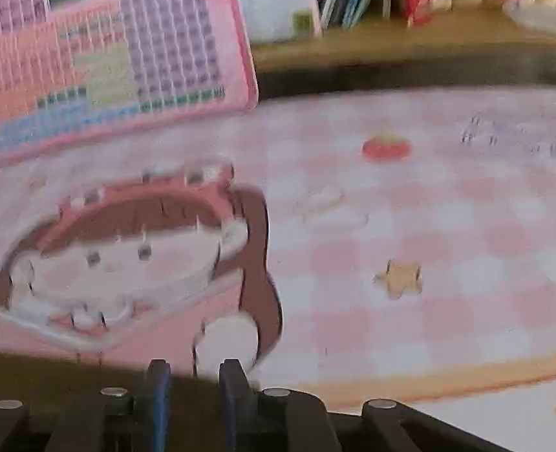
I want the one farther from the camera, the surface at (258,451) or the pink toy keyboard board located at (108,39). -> the pink toy keyboard board located at (108,39)
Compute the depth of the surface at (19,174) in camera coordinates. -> 43.0 centimeters
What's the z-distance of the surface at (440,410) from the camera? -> 18.5 centimeters
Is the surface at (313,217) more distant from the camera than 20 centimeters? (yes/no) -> yes
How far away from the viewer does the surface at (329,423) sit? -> 8.4 centimeters
